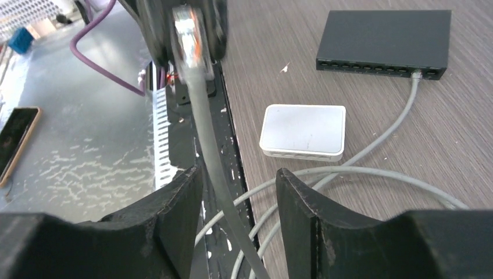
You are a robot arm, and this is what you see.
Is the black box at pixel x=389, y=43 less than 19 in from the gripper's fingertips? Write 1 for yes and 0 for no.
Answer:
1
